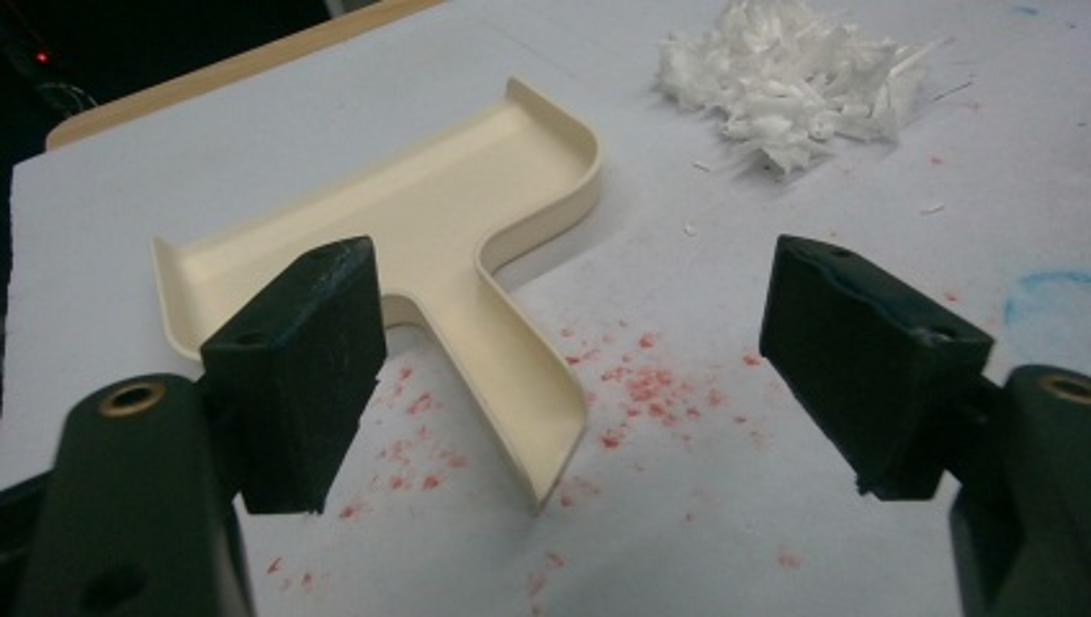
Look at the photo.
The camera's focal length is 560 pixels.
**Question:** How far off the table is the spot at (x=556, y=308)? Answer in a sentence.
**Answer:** Measured up from the table, the spot at (x=556, y=308) is at 0.0 centimetres.

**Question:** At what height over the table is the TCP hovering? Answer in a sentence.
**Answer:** The fingertips are 7.0 centimetres off the table.

